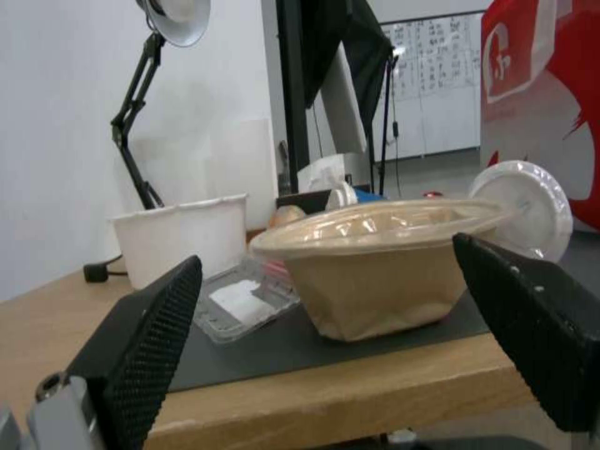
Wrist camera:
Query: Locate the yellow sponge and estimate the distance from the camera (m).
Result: I can't see the yellow sponge here.
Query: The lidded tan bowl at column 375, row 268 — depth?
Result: The lidded tan bowl at column 375, row 268 sits about 0.196 m away.
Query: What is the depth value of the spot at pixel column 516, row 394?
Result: 0.185 m.
